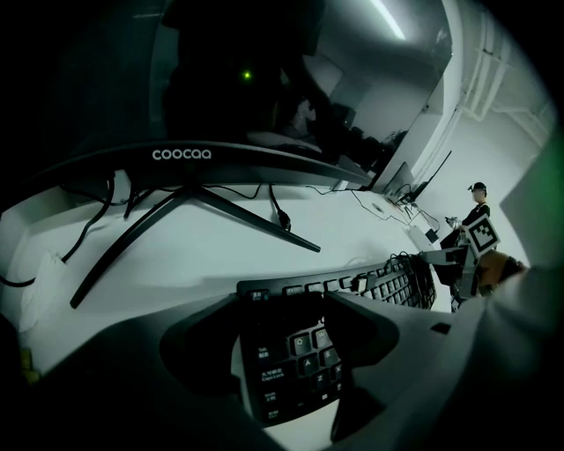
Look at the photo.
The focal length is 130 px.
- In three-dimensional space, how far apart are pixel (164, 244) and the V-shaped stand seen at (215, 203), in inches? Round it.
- 3 in.
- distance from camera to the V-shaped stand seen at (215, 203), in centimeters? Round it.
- 17 cm.
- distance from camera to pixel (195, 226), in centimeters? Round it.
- 16 cm.
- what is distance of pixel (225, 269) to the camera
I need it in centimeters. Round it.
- 14 cm.
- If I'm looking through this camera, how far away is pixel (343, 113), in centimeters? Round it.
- 10 cm.
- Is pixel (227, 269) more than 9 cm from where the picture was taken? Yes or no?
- Yes.
